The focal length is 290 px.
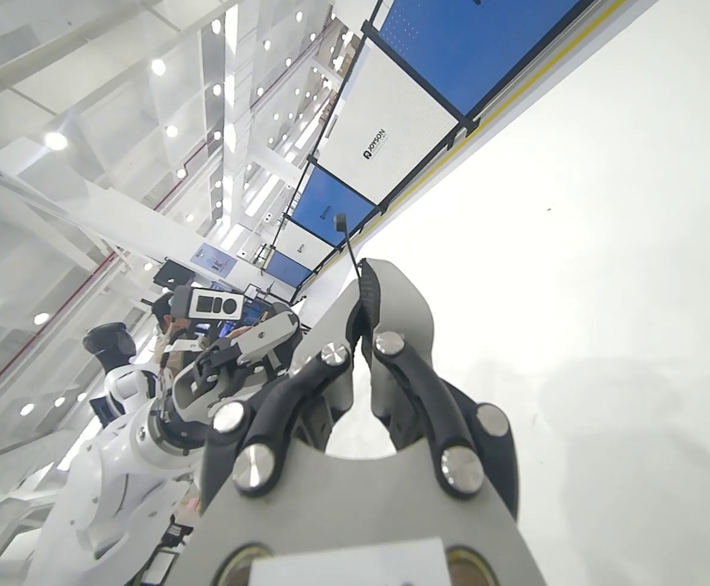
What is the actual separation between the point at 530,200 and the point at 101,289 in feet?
20.956

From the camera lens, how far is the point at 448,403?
70 millimetres

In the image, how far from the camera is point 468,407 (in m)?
0.075

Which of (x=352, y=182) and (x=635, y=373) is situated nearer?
(x=635, y=373)

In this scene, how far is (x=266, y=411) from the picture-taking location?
7.3 cm

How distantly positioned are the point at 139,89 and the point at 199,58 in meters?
1.124

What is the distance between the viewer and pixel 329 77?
5.709 meters

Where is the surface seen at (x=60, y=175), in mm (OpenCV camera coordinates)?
(-3512, -1411, 3317)

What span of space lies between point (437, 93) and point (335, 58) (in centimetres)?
523.5

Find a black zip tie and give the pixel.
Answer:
(345, 238)

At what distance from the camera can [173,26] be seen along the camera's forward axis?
3.467 metres

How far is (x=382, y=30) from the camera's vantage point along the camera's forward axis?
1815 millimetres

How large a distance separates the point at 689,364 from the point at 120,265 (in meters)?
6.531

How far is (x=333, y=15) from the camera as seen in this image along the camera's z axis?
551.4 centimetres

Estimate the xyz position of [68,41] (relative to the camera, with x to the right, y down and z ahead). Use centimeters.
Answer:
(-329.5, -290.4, 309.3)

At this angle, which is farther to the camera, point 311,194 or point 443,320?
point 311,194

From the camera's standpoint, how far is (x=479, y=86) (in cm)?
189.4

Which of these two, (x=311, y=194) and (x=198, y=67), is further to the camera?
(x=198, y=67)
